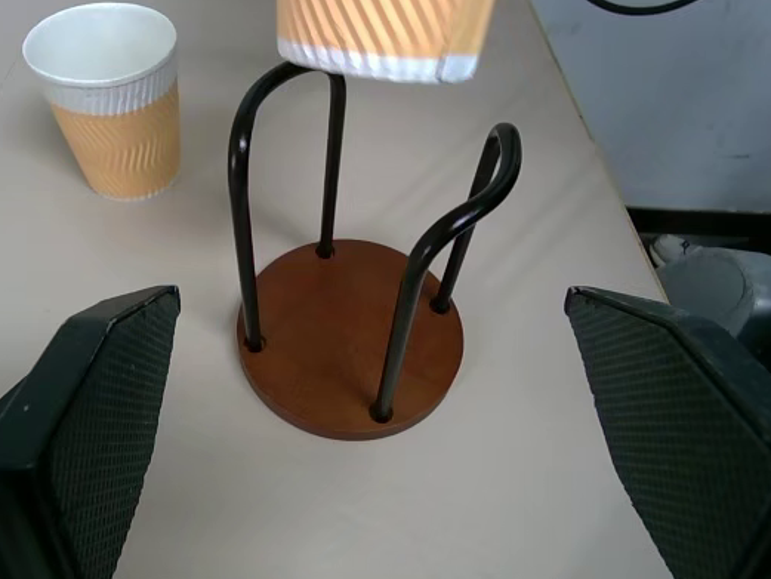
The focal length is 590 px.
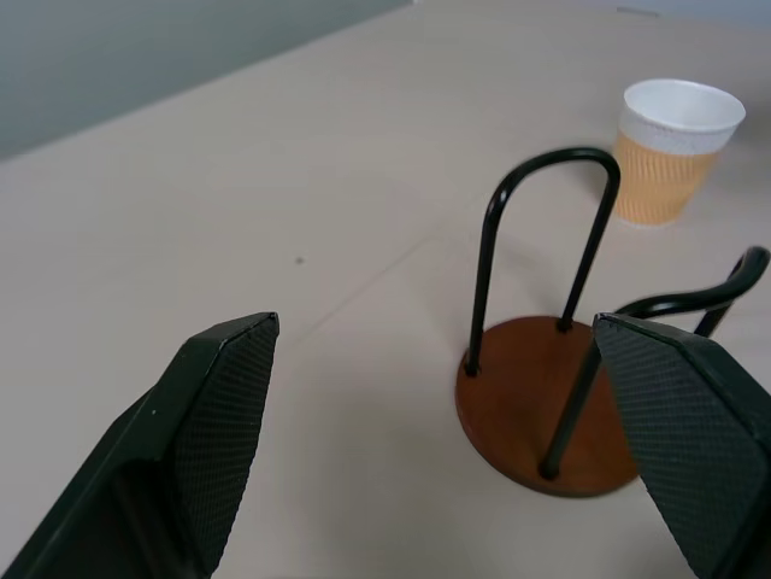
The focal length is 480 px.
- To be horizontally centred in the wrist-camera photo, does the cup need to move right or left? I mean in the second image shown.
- Left.
